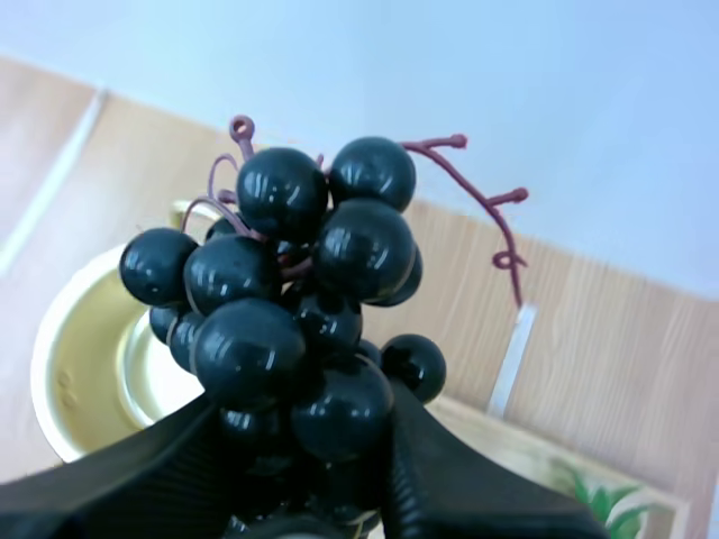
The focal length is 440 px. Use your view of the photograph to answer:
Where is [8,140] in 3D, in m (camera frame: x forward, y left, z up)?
(0.434, 0.356, 0.134)

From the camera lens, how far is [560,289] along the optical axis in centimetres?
35.3

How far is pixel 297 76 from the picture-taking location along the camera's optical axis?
0.983ft

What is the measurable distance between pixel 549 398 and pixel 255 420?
301 millimetres

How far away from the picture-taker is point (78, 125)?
433 mm

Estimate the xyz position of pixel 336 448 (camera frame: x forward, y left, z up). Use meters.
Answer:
(0.085, 0.005, -0.034)

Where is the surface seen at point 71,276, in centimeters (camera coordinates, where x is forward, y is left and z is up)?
(39.0, 26.3, -0.3)

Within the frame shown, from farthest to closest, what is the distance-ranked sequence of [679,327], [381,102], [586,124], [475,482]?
[679,327] → [381,102] → [586,124] → [475,482]

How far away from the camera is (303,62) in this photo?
0.28 meters

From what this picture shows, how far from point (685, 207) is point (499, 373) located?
16.8 cm

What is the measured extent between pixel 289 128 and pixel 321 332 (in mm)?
306

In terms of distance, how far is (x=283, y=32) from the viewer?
0.27m

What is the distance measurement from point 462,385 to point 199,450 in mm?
285

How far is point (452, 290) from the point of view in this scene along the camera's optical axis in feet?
1.18

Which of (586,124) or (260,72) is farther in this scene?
(260,72)

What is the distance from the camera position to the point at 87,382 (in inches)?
12.71

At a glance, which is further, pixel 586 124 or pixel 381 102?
pixel 381 102

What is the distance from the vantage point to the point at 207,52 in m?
0.31

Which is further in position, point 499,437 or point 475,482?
point 499,437

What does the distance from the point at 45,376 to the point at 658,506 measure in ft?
1.40

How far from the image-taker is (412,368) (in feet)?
0.40

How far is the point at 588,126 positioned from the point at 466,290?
6.32 inches

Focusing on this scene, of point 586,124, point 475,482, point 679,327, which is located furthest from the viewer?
point 679,327
